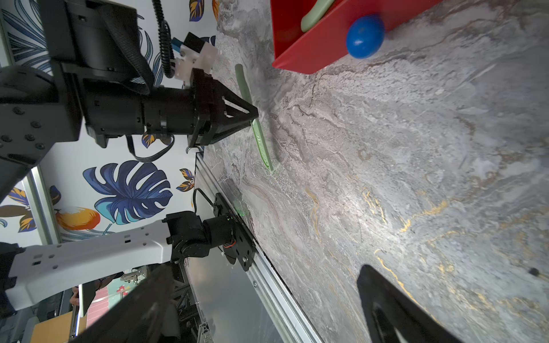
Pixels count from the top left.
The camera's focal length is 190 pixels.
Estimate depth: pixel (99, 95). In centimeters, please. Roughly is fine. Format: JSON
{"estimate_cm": 21}
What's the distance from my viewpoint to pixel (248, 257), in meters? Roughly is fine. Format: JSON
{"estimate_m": 0.41}
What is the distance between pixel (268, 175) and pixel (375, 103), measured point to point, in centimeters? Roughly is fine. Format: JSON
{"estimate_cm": 20}
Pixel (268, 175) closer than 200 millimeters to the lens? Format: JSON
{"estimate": false}
